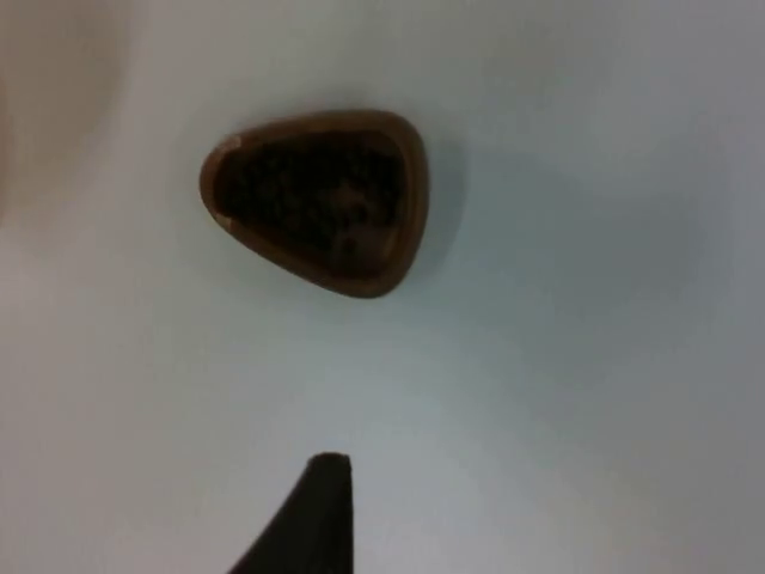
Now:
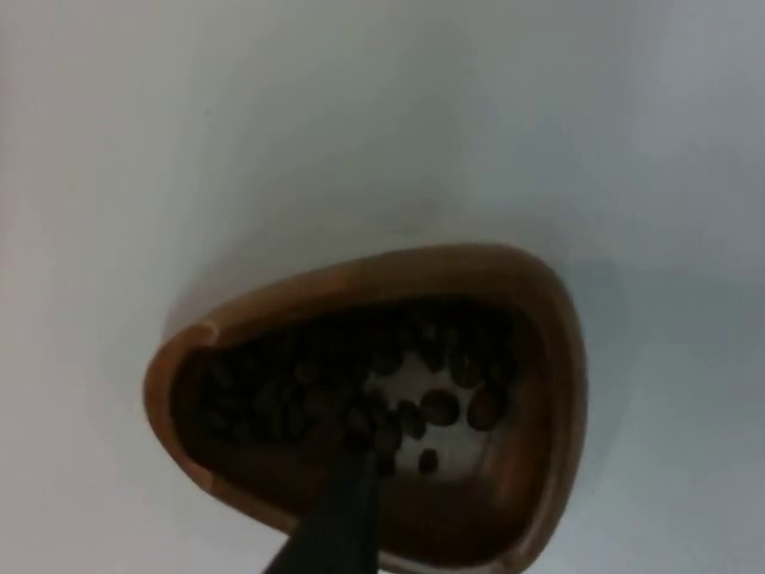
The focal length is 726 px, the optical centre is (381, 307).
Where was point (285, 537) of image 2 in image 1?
[264, 280]
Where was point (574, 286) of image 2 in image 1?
[437, 153]
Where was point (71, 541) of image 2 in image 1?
[144, 268]
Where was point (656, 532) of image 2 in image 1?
[470, 297]
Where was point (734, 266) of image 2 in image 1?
[523, 150]
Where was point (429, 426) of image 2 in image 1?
[351, 223]
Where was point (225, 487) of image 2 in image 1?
[235, 230]
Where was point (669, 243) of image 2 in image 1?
[489, 134]
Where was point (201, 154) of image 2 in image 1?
[245, 59]
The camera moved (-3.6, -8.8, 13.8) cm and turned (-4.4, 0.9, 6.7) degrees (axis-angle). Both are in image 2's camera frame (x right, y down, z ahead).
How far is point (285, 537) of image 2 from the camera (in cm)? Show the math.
Same point in image 1: (264, 280)
Lens distortion: small
Corrected for the turn = (264, 280) rotated by (4.4, -0.9, -6.7) degrees = (246, 239)
Shift in y = 239 - 537 = -298 px
Pixels from centre = 239 - 307 = -68 px
Depth = (focal length * move down - pixels from centre * move ahead) / shift = (726 * (-8.8) - (-68) * 13.8) / (-298) = (-6388.8 - (-938.4)) / (-298) = -5450.4 / (-298) = 18.3 cm
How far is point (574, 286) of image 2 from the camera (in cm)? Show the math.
Same point in image 1: (437, 153)
Lens distortion: small
Corrected for the turn = (437, 153) rotated by (4.4, -0.9, -6.7) degrees = (405, 89)
Shift in y = 89 - 286 = -197 px
Pixels from centre = 89 - 307 = -218 px
Depth = (focal length * move down - pixels from centre * move ahead) / shift = (726 * (-8.8) - (-218) * 13.8) / (-197) = (-6388.8 - (-3008.4)) / (-197) = -3380.4 / (-197) = 17.2 cm
